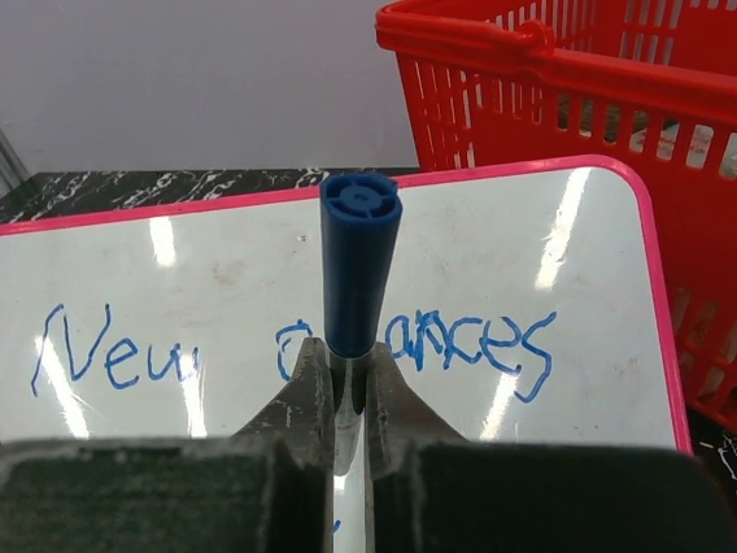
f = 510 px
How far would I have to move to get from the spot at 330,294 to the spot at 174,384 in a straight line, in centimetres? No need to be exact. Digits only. 18
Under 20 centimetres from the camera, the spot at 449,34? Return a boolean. false
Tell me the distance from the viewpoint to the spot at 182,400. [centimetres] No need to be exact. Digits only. 24
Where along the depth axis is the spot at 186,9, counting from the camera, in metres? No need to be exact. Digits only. 0.62
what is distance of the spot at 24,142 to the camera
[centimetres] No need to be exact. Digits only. 81
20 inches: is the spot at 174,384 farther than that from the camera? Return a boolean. false
